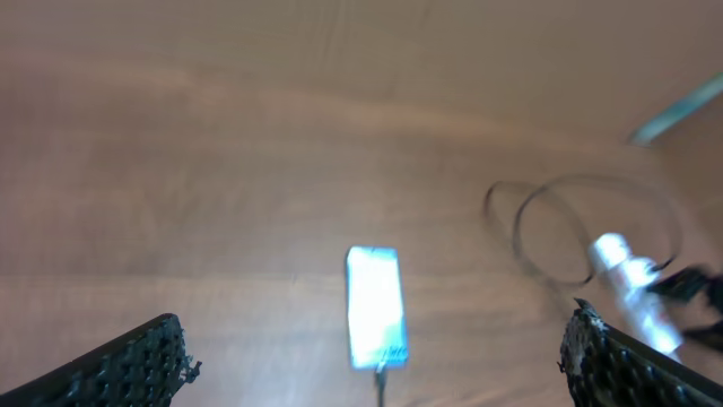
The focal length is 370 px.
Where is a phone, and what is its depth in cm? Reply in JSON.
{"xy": [375, 310], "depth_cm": 50.0}
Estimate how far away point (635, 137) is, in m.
0.93
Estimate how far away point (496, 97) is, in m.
0.76
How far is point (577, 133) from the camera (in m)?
0.87
